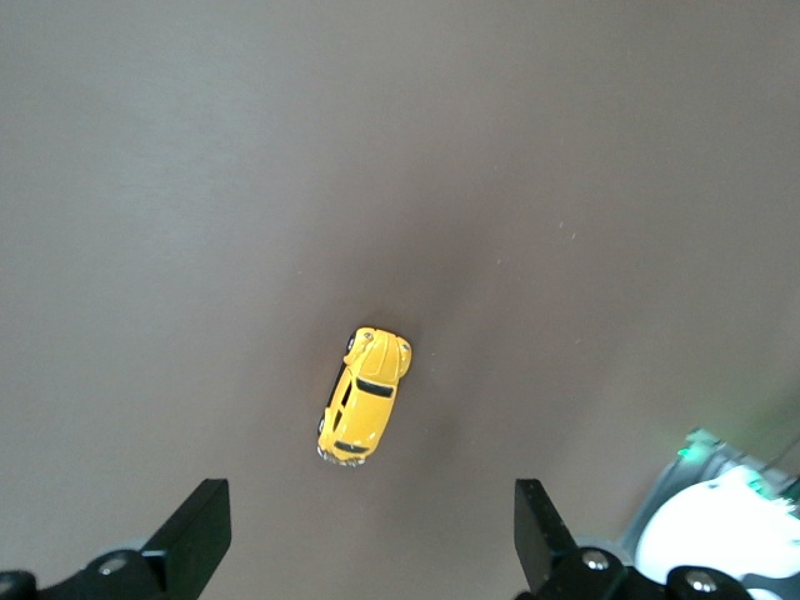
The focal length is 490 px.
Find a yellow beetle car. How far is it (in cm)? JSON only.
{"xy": [376, 363], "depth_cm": 35.9}
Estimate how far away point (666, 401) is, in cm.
47.4
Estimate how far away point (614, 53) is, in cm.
38.5
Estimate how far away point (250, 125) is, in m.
0.329
